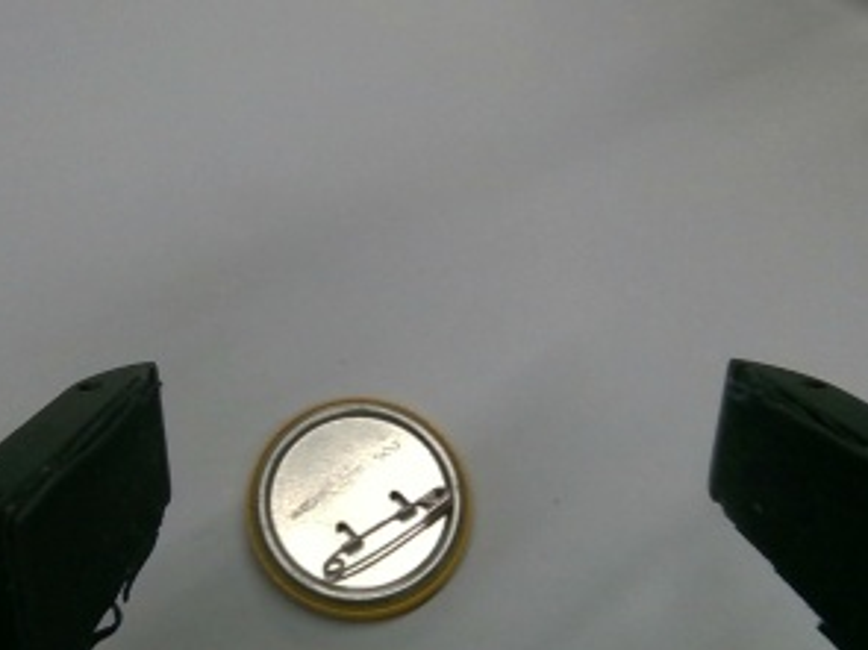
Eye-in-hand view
Verify: width of the round pin badge at (360, 495) > 0.09 meters? Reply YES or NO. Answer: NO.
How far is the round pin badge at (360, 495) from where the picture was taken (m)? Answer: 0.132 meters.
